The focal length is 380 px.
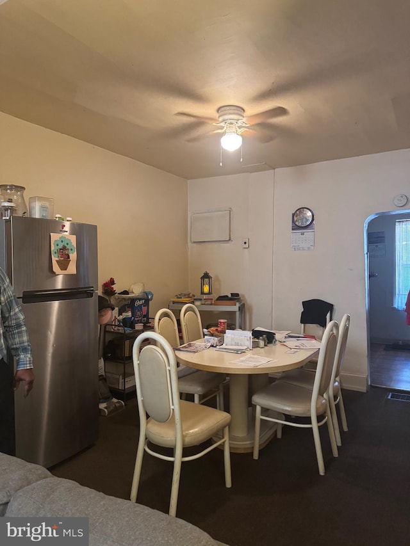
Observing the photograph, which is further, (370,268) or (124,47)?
(370,268)

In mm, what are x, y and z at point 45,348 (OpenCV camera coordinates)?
(-1015, 482, 2393)

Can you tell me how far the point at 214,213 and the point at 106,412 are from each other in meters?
2.70

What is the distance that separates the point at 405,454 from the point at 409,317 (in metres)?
2.58

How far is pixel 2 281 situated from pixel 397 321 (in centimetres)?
591

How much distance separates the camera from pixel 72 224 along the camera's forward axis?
8.45ft

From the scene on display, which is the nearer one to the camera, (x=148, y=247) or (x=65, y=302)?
(x=65, y=302)

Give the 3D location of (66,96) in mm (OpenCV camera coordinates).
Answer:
(-928, -1185, 2523)

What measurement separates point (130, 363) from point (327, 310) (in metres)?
2.14

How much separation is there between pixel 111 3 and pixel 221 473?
2579 mm

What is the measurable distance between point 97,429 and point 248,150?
2838 millimetres

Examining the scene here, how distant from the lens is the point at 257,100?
258cm

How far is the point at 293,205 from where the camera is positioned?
4309mm

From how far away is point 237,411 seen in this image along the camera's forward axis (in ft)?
9.01

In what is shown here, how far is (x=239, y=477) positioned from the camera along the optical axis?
2287 millimetres

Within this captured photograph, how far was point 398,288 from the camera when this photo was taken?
5984 mm

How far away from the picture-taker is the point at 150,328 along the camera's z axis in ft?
12.2

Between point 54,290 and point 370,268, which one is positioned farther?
point 370,268

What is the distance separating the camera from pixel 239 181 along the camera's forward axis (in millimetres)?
4676

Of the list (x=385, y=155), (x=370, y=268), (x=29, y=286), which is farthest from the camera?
(x=370, y=268)

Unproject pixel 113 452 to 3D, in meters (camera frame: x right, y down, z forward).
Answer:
(-0.64, 1.26, 2.62)

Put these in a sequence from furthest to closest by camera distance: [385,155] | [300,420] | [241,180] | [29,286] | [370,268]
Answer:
[370,268], [241,180], [385,155], [300,420], [29,286]

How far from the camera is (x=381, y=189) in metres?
3.81
